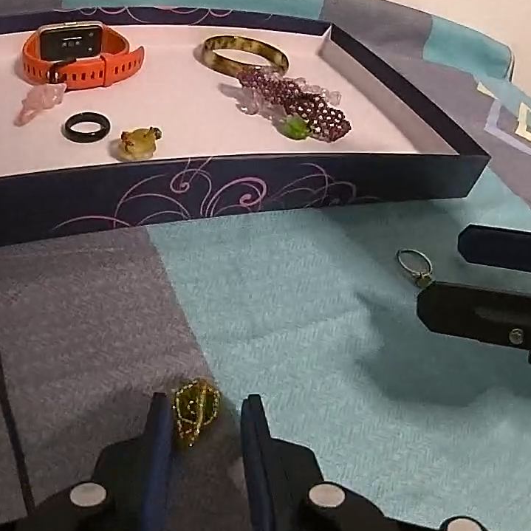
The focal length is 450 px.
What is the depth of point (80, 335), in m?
0.141
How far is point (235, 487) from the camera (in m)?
0.119
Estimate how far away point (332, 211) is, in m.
0.200
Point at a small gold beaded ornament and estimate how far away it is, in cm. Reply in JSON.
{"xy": [197, 414], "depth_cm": 12.7}
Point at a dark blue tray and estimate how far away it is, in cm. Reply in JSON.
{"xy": [171, 196], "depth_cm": 16.6}
